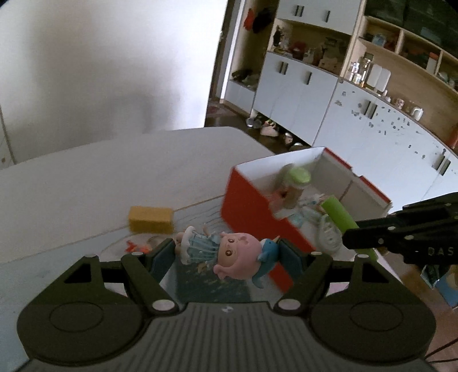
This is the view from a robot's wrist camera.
For the doll, the stationary target, which direction must the yellow block at (151,219) be moved horizontally in the image?
Right.
From where the camera sits, is the doll farther or closer than the yellow block at (151,219)?
Closer.
Does the width of the yellow block at (151,219) fall short of 8 cm?
Yes.
